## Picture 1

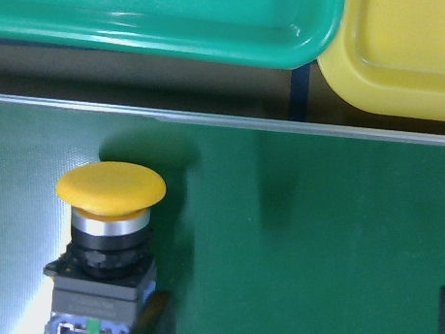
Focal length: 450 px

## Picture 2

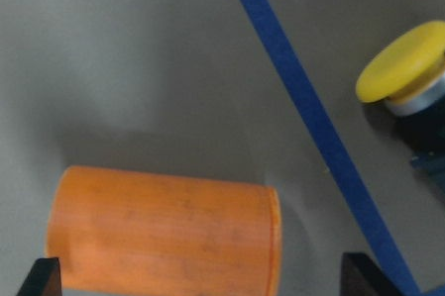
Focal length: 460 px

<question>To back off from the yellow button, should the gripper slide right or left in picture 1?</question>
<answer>Right</answer>
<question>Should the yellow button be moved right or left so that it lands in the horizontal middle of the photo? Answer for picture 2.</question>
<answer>Left</answer>
